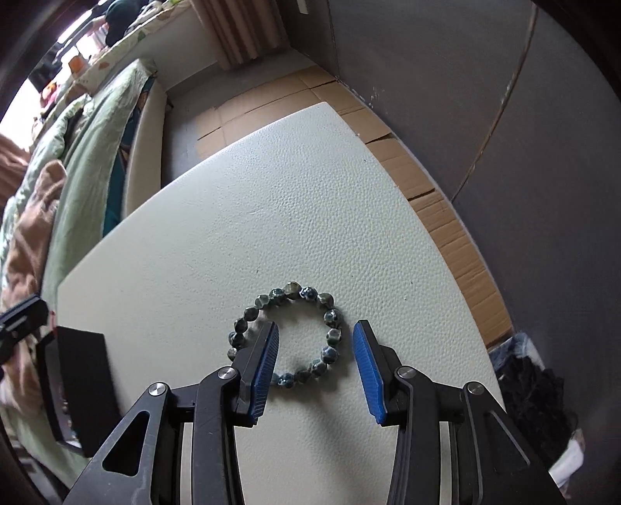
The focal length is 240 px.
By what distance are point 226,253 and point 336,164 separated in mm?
98

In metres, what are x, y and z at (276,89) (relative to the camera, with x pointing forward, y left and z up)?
(0.887, 0.174, 0.835)

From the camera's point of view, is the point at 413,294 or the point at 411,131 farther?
the point at 411,131

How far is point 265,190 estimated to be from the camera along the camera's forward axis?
163mm

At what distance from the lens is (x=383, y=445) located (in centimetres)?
10.3

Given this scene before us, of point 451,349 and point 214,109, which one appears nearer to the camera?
point 451,349

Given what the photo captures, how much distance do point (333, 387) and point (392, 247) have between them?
0.09 metres

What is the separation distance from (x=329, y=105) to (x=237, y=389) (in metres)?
0.22

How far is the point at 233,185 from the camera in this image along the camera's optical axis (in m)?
0.17

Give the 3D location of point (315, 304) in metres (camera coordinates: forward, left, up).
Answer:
(0.134, -0.001, -0.021)

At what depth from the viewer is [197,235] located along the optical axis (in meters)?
0.17

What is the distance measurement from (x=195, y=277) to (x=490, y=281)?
2.153 ft

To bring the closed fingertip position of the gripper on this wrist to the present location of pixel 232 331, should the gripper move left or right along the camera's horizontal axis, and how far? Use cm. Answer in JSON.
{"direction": "left", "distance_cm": 5.0}

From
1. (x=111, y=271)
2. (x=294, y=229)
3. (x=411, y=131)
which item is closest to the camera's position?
(x=294, y=229)

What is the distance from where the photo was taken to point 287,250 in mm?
147

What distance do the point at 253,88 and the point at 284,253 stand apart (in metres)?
1.22

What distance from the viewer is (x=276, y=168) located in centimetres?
16.6

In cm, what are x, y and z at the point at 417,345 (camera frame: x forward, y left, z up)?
(11.6, -5.6, -4.2)

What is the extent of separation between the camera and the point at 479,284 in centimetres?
51.3

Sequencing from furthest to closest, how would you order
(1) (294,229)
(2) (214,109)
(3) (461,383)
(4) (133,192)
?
(2) (214,109)
(4) (133,192)
(1) (294,229)
(3) (461,383)

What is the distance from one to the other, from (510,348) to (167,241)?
0.72m

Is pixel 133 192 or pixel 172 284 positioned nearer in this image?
pixel 172 284

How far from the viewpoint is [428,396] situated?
64mm

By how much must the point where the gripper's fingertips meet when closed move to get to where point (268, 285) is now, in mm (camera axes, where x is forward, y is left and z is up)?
(14, 29, 26)

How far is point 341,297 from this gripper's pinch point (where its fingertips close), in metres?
0.03

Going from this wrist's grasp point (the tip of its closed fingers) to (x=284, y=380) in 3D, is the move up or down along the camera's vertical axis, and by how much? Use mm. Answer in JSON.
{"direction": "down", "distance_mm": 25}

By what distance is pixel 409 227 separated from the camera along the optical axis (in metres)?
0.13
